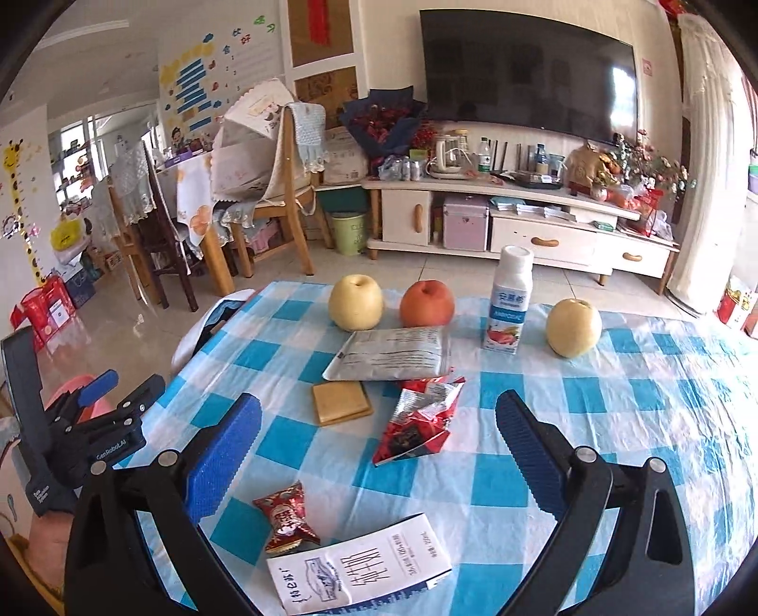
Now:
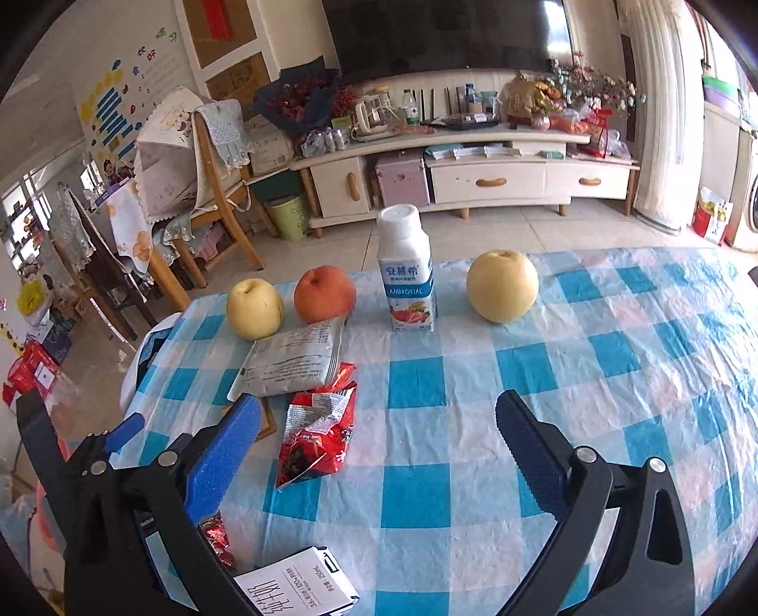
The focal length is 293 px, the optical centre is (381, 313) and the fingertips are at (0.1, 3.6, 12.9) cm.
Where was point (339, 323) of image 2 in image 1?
[445, 331]
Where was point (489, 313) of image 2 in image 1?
[561, 347]
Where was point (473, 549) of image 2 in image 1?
[544, 527]
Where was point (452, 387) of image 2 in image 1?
[530, 399]
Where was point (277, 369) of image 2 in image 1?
[387, 358]
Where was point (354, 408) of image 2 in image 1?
[457, 401]
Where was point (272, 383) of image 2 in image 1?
[381, 369]
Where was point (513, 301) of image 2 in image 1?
[582, 340]
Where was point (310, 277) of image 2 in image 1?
[422, 286]
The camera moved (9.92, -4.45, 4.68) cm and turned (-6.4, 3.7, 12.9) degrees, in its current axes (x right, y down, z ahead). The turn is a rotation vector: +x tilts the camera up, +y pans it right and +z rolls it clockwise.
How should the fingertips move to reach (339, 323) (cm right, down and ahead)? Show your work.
Match in image 1: (445, 331)
Lens distortion: small
With the camera's turn undone = (445, 331) rotated by (6.4, -3.7, -12.9) degrees = (424, 286)
Disparity in x = 424 - 339 = 85 px
Pixels from centre = 424 - 381 = 43 px
Depth = (focal length * move right - pixels from centre * move ahead) / disparity = (293 * 9.92 - 43 * 4.68) / 85 = (2906.56 - 201.24) / 85 = 2705.32 / 85 = 31.8 cm
Right of the camera = (x - centre x) * depth / focal length = (339 - 381) * 31.8 / 293 = -4.6 cm
Down from the camera = (y - centre y) * depth / focal length = (323 - 313) * 31.8 / 293 = 1.1 cm
Offset = (right, down, depth) - fingertips = (-4.6, 1.1, 31.8) - (0.1, 3.6, 12.9) = (-4.7, -2.5, 18.9) cm
If I closed now, would that point be between the fingertips? no
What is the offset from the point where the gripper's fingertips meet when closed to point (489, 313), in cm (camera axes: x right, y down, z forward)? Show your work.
Match in image 1: (561, 347)
Lens distortion: too large to triangulate
Depth ≈ 29.5 cm
Right of the camera ≈ 11.5 cm
Down from the camera ≈ -0.1 cm
Offset = (right, down, depth) - fingertips = (11.5, -0.1, 29.5) - (0.1, 3.6, 12.9) = (11.4, -3.7, 16.6) cm
If I closed now, would that point be between the fingertips? no
